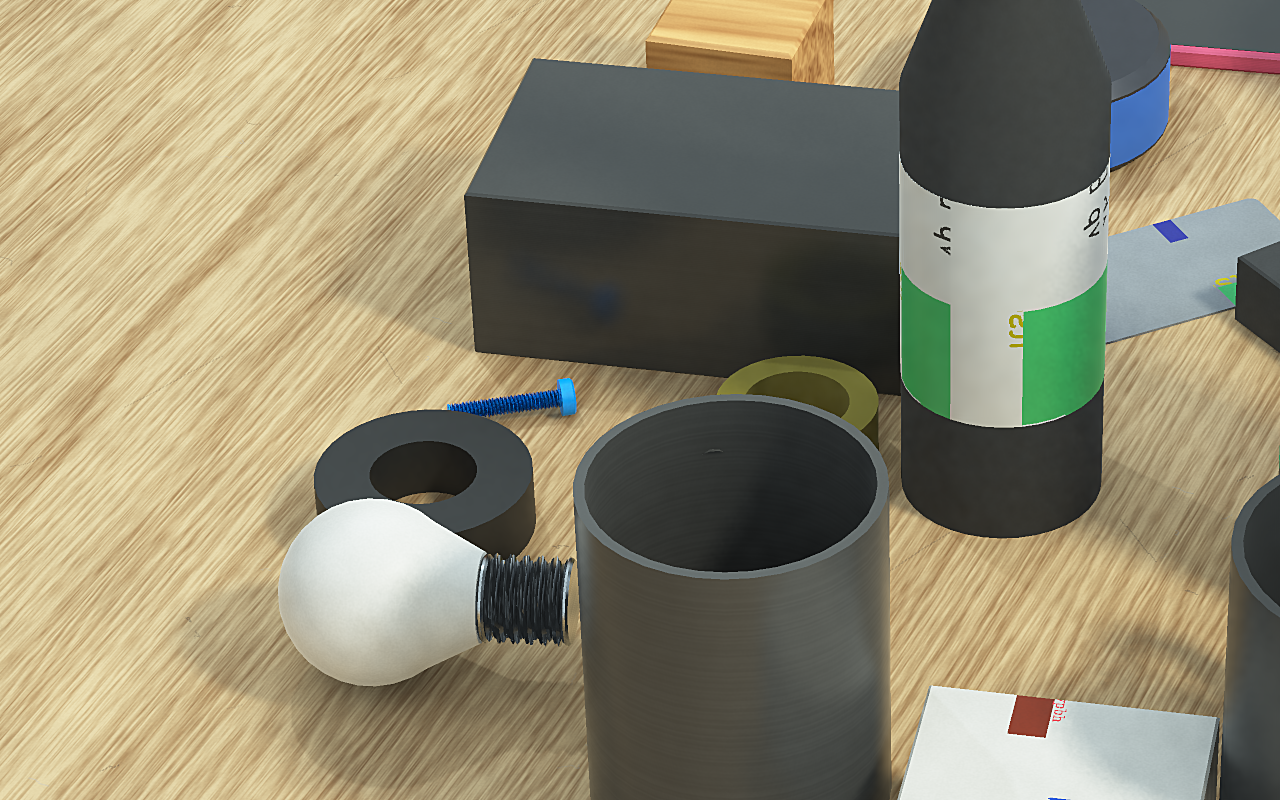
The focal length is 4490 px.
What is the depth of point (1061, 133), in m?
1.25
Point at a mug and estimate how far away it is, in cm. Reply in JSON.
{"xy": [735, 642], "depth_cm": 115.5}
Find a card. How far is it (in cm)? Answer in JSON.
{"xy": [1181, 267], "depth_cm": 144.0}
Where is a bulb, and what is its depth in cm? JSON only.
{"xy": [411, 594], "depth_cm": 124.8}
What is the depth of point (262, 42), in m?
1.58
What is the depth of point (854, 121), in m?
1.41
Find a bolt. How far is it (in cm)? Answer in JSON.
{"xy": [524, 402], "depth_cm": 138.0}
